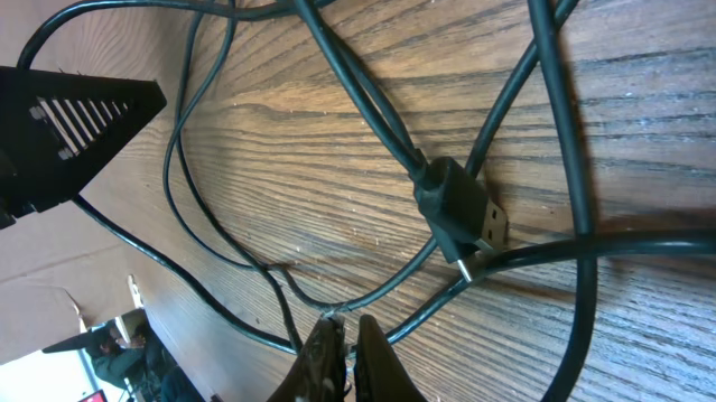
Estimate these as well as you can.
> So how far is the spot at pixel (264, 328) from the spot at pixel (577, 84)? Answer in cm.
25.5 cm.
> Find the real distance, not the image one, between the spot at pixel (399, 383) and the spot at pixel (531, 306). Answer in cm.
6.3 cm.
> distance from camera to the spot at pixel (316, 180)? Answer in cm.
16.6 cm.
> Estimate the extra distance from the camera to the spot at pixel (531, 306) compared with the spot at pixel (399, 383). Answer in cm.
4.5 cm.
